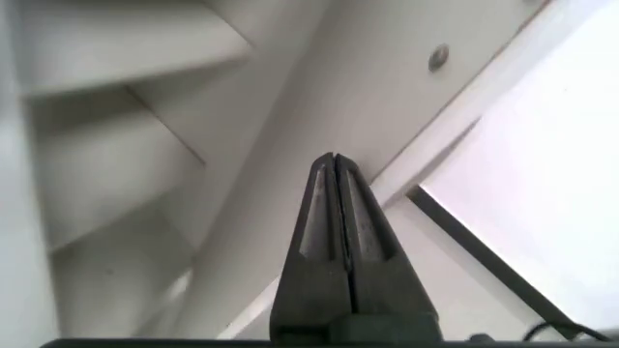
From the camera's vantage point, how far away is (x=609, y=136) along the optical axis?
66.2 cm

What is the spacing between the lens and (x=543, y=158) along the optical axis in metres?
0.70
